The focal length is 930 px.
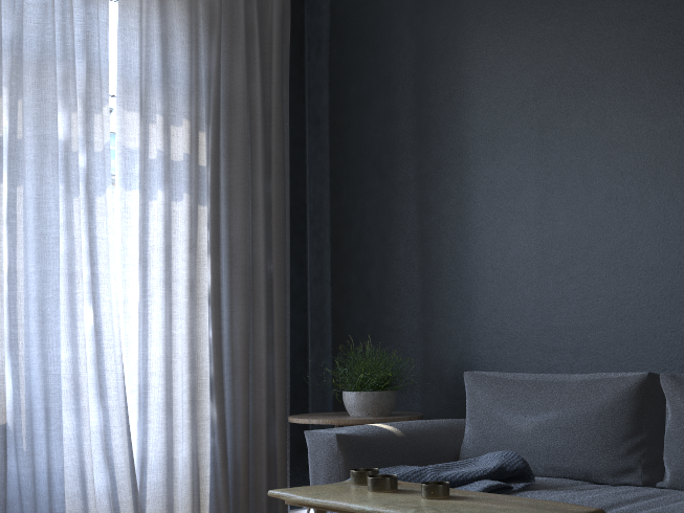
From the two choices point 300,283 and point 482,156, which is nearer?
point 482,156

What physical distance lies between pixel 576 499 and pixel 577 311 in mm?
1070

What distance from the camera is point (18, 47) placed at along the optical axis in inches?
154

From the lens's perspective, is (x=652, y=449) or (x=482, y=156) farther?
(x=482, y=156)

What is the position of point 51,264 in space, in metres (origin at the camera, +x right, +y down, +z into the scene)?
(-1.19, 0.03, 3.89)

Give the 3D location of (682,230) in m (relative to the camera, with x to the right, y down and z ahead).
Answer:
(1.23, -0.09, 3.30)

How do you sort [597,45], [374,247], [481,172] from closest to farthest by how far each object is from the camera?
[597,45] → [481,172] → [374,247]

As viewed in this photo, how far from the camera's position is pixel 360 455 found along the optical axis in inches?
133

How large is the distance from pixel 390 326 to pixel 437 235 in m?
0.53

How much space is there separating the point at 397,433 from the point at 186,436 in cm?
119

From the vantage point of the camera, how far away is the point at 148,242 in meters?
4.18

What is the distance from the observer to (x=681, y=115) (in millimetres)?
3340

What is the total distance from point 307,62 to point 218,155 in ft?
3.18

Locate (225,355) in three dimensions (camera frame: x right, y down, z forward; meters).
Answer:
(-0.55, 0.47, 4.39)

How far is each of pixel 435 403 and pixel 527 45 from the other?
1.63m

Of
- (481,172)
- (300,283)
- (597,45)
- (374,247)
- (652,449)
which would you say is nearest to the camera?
(652,449)

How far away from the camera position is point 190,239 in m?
4.37

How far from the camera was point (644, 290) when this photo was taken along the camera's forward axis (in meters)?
3.41

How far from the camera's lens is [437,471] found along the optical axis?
120 inches

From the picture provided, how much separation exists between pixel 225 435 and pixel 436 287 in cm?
120

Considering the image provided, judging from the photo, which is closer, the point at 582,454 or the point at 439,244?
the point at 582,454

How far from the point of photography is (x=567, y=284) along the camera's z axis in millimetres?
3684

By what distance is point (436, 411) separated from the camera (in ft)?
13.8
